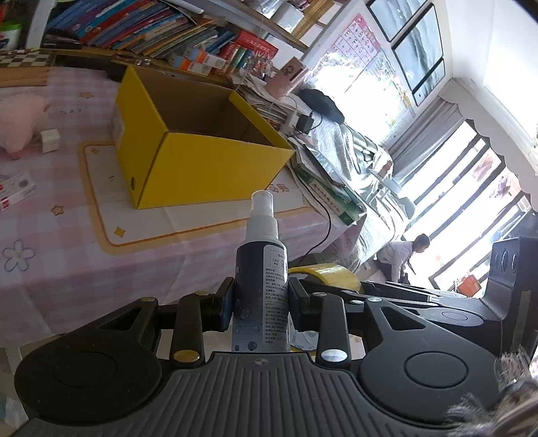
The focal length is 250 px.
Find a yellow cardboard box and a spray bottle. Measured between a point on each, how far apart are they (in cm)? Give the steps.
Yellow cardboard box: at (191, 142), depth ~ 26.2 cm
Spray bottle: at (260, 290), depth ~ 12.5 cm
Difference in the image plane ~ 14.6 cm
Depth difference = 26.2 - 12.5 = 13.7 cm
Distance = sqrt(difference in the image plane**2 + depth difference**2) = sqrt(14.6**2 + 13.7**2) = 20.0 cm
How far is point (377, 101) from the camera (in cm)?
201.8
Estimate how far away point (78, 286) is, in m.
0.208
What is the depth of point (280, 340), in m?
0.111
